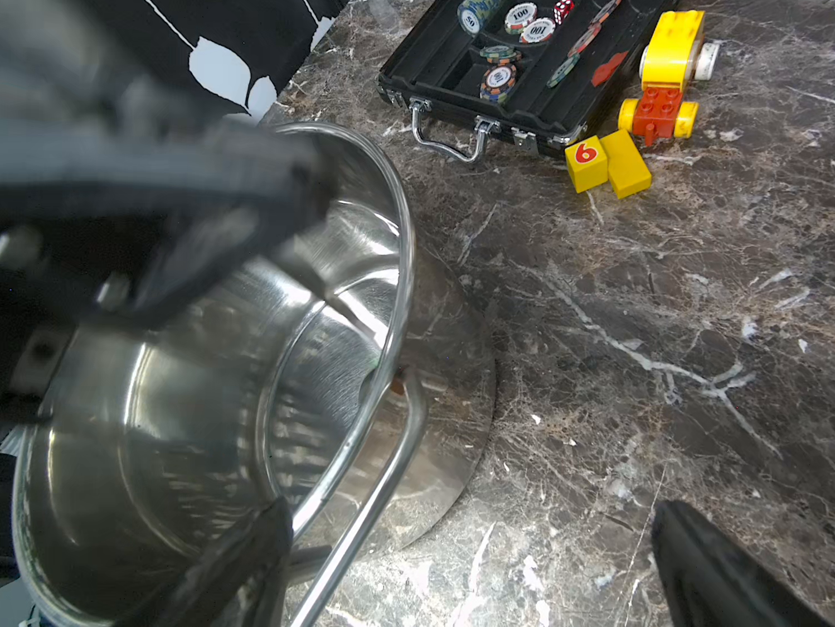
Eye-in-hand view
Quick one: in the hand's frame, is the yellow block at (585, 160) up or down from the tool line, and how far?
0.044 meters up
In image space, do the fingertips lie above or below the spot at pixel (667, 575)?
above
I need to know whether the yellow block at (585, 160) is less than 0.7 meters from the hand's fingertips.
yes
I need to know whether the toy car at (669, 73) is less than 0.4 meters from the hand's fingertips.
yes
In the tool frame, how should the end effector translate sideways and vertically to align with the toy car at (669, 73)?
0.160 meters right; 0.106 meters up
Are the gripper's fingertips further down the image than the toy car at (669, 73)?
yes
